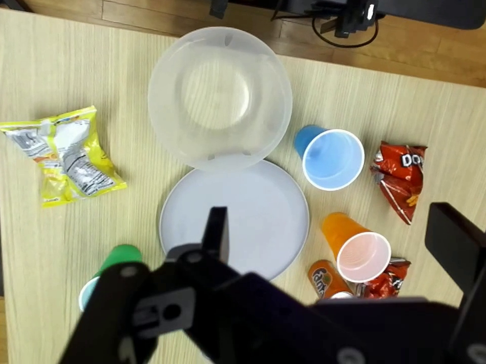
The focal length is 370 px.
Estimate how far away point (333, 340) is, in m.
0.073
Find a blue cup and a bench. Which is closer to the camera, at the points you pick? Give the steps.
Blue cup: pixel (331, 159), depth ≈ 60.4 cm
Bench: pixel (468, 141), depth ≈ 70.4 cm
Compare the depths: 60.4 < 70.4
Closer to the camera: blue cup
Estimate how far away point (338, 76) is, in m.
0.619
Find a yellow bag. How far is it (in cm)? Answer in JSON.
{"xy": [70, 156], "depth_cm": 53.2}
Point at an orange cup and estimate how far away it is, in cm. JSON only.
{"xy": [354, 245], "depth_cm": 63.7}
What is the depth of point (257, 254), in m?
0.695
